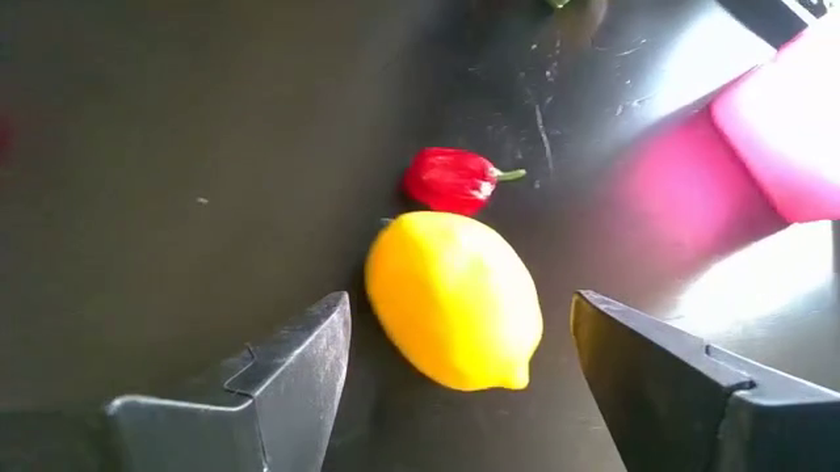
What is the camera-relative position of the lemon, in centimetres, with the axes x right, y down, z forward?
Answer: (0.8, 2.0, 13.4)
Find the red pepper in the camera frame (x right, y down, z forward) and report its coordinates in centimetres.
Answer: (0.9, -2.5, 17.7)
